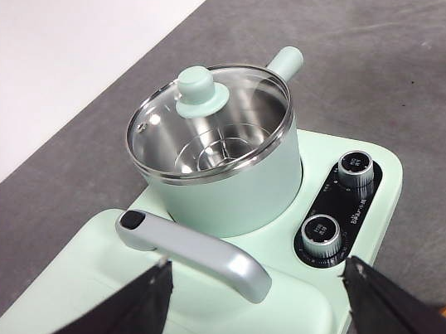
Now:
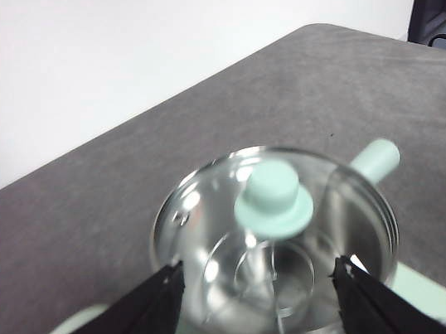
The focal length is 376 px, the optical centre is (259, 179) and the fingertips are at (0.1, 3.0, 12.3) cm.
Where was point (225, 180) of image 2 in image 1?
[174, 102]
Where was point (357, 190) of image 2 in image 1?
[264, 80]
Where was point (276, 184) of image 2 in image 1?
[196, 80]
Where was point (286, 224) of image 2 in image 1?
[211, 106]
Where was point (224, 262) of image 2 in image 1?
[193, 164]
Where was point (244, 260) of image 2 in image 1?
[203, 155]
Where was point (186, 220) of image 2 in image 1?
[147, 125]
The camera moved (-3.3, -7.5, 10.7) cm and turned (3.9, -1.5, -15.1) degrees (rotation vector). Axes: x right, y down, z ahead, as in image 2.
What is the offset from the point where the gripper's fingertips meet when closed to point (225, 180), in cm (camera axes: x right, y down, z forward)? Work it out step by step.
Match in image 1: (174, 102)
Lens distortion: small
Corrected for the turn = (174, 102) rotated by (-3.9, 1.5, 15.1) degrees = (204, 111)
Shift in y = 111 - 180 = -69 px
Pixels from centre = 111 - 179 = -68 px
Depth = (focal length * move down - pixels from centre * move ahead) / shift = (376 * (-7.5) - (-68) * 10.7) / (-69) = (-2820 - (-727.6)) / (-69) = -2092.4 / (-69) = 30.3 cm
Right of the camera = (x - centre x) * depth / focal length = (225 - 259) * 30.3 / 376 = -2.7 cm
Down from the camera = (y - centre y) * depth / focal length = (180 - 179) * 30.3 / 376 = 0.1 cm
From the fingertips = (right, down, depth) - fingertips = (-2.7, 0.1, 30.3) - (0.1, 3.0, 12.3) = (-2.8, -2.9, 18.0) cm
Would closing now pinch that exact spot? no
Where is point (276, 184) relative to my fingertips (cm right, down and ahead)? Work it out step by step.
Match in image 1: (196, 80)
Lens distortion: small
Corrected for the turn = (196, 80) rotated by (-3.9, 1.5, 15.1) degrees = (231, 96)
Shift in y = 96 - 184 = -88 px
Pixels from centre = 96 - 179 = -83 px
Depth = (focal length * move down - pixels from centre * move ahead) / shift = (376 * (-7.5) - (-83) * 10.7) / (-88) = (-2820 - (-888.1)) / (-88) = -1931.9 / (-88) = 22.0 cm
Right of the camera = (x - centre x) * depth / focal length = (276 - 259) * 22.0 / 376 = 1.0 cm
Down from the camera = (y - centre y) * depth / focal length = (184 - 179) * 22.0 / 376 = 0.3 cm
From the fingertips = (right, down, depth) - fingertips = (1.0, 0.3, 22.0) - (0.1, 3.0, 12.3) = (0.9, -2.7, 9.7) cm
Would closing now pinch that exact spot? no
